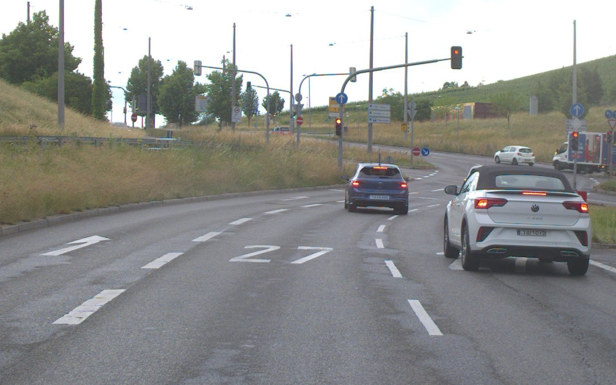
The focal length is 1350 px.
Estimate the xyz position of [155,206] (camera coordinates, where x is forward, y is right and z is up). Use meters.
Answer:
(35.93, -4.07, -0.37)

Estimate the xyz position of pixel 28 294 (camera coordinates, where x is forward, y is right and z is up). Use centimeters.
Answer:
(1454, -302, -109)

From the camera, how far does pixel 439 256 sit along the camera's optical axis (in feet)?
74.9

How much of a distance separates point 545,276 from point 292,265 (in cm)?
370

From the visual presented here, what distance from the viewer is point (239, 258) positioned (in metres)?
20.7

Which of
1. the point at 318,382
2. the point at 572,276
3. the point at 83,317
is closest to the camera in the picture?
the point at 318,382

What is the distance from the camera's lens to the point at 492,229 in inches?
726

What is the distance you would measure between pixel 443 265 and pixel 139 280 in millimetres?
5719

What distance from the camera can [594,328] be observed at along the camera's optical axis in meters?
13.0

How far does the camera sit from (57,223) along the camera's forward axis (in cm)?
2657

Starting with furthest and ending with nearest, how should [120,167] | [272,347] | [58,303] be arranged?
[120,167], [58,303], [272,347]

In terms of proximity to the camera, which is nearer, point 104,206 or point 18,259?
point 18,259

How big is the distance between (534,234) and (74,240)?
341 inches

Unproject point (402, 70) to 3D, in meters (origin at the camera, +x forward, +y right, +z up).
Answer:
(63.62, 4.48, 5.71)

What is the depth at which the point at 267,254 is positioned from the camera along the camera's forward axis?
21.6 metres

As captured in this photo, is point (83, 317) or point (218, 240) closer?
point (83, 317)

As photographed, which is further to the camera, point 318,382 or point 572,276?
point 572,276

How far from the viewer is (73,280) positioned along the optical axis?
53.4 ft

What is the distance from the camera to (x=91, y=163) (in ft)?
125

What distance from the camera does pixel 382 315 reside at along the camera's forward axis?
43.7 feet

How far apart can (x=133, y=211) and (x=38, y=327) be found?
2190cm

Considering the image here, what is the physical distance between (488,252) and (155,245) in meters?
6.82

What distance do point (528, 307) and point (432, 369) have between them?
16.6 ft
